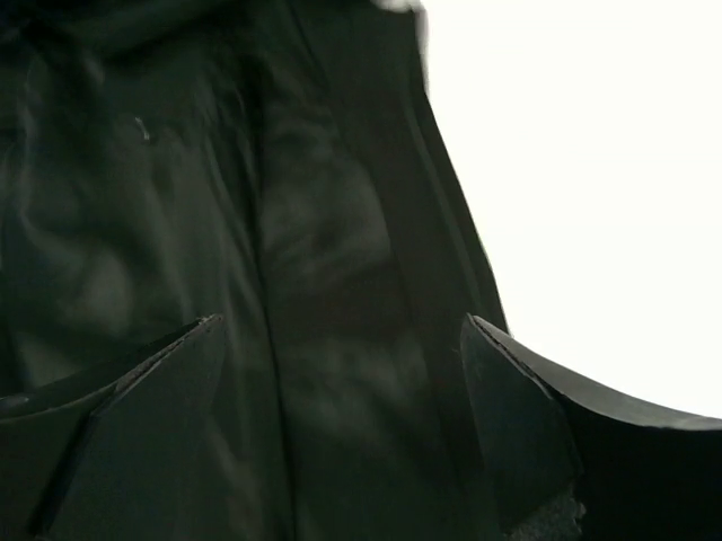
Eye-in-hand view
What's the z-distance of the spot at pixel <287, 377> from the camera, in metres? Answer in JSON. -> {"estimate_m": 0.36}
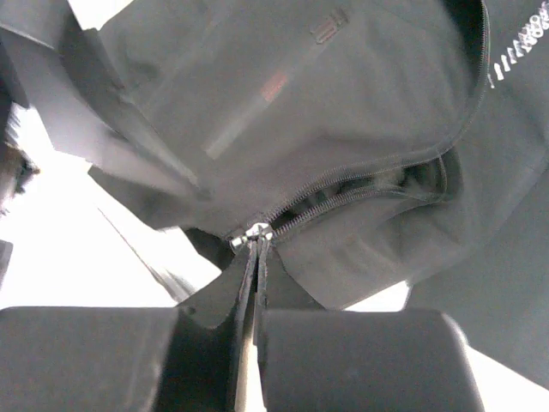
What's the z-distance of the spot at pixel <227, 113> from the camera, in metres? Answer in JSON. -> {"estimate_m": 0.36}
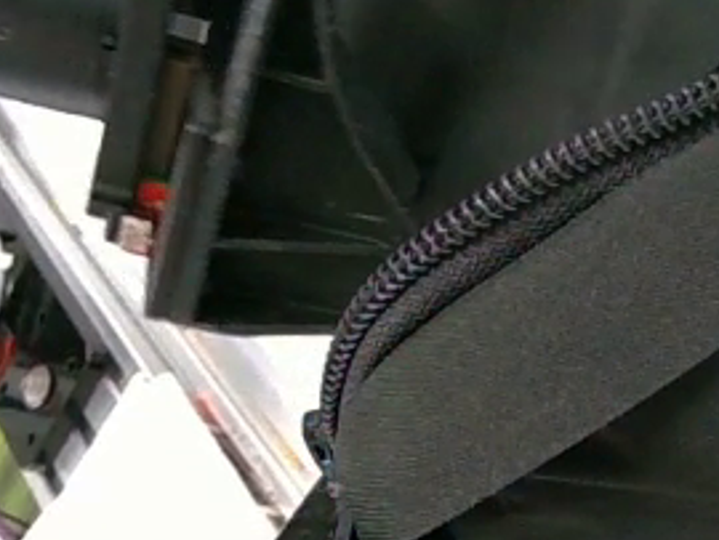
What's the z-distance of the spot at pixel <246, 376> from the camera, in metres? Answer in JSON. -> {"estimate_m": 0.39}
